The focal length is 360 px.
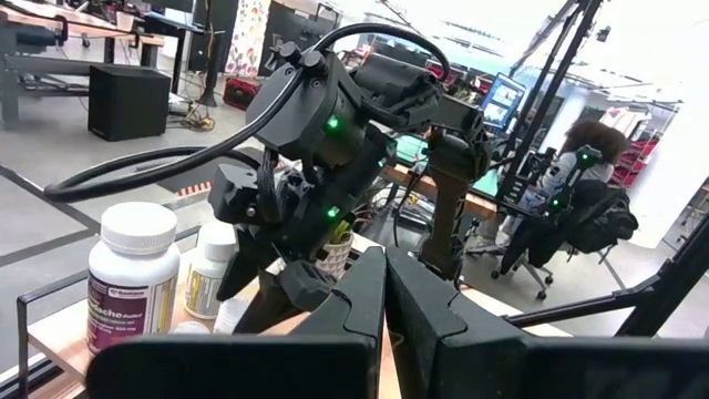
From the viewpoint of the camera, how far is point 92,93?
114.39 inches

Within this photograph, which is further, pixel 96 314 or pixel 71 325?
pixel 71 325

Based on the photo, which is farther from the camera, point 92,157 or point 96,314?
point 92,157

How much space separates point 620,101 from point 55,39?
600.0 centimetres

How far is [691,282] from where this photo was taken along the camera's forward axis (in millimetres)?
584

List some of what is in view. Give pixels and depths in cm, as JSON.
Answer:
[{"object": "white labelled bottle", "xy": [133, 276], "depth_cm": 26.9}]

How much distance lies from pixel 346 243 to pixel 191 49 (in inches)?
179.97

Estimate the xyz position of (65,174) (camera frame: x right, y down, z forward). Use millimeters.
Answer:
(-1930, -184, 2354)

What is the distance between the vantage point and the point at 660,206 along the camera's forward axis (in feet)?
14.50

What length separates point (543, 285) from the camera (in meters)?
2.92

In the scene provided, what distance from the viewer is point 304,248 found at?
10.71 inches

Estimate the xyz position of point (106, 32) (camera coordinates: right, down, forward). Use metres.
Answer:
(-2.047, -1.389, 2.906)

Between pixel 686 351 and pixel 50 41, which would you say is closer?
pixel 686 351

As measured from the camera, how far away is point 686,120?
4198mm

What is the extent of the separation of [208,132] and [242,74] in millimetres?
1765

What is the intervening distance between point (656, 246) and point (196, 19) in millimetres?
6387

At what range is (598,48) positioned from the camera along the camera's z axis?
4.43 meters

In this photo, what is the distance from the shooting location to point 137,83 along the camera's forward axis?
297.3 cm
